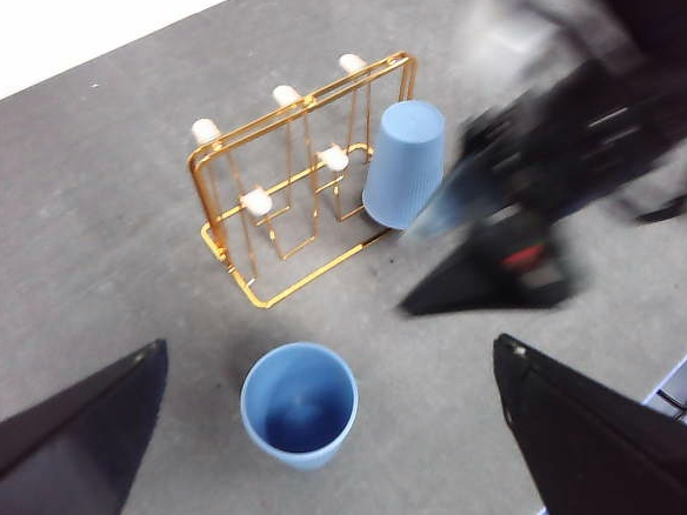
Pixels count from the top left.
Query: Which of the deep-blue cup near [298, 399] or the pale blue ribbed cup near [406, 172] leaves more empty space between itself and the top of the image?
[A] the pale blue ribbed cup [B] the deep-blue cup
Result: [B] the deep-blue cup
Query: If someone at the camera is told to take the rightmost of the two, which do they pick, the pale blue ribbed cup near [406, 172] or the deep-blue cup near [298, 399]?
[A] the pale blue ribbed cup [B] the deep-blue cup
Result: [A] the pale blue ribbed cup
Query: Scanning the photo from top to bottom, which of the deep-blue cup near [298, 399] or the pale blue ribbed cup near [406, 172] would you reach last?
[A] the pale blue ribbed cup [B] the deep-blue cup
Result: [B] the deep-blue cup
